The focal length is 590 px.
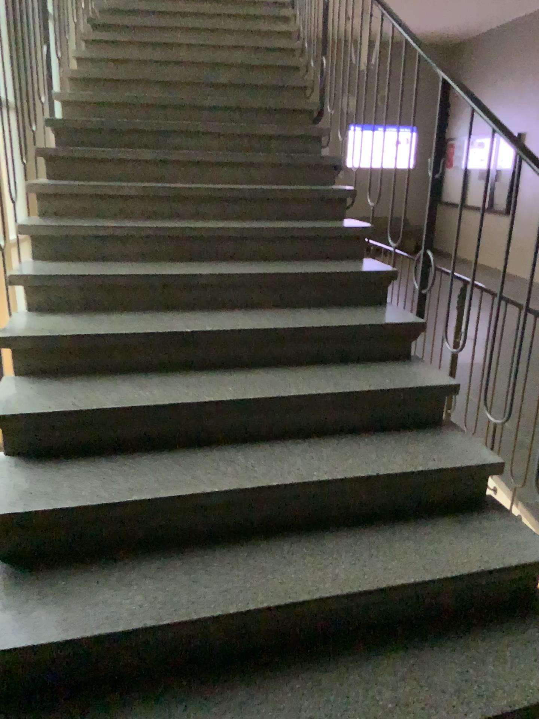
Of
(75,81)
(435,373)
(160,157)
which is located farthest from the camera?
(75,81)

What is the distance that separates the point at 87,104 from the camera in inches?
139

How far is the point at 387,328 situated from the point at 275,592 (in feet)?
3.95

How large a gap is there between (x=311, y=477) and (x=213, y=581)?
433mm

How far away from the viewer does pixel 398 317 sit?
97.0 inches

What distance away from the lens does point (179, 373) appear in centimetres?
215

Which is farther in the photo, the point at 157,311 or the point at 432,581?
the point at 157,311

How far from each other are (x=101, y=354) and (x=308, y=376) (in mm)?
770

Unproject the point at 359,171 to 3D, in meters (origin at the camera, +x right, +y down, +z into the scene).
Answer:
(0.46, -0.91, 2.99)

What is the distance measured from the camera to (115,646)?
1.48m

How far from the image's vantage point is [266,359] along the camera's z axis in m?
2.31

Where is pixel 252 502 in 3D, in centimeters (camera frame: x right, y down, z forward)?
(-5, 45, 177)

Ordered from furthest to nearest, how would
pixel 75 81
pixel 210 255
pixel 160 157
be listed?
1. pixel 75 81
2. pixel 160 157
3. pixel 210 255

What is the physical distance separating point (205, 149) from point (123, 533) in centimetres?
231

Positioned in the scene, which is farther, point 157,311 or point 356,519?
point 157,311

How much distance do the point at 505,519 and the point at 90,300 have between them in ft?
5.66

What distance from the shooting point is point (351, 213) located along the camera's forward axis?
3.01m

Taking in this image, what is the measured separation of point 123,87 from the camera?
12.3 feet

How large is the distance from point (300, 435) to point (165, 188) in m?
1.59

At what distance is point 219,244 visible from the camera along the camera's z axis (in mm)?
2752

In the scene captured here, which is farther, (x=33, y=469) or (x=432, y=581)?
(x=33, y=469)

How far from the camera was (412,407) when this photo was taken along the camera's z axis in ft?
7.17

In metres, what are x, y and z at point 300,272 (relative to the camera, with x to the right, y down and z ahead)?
(0.14, -0.35, 2.60)
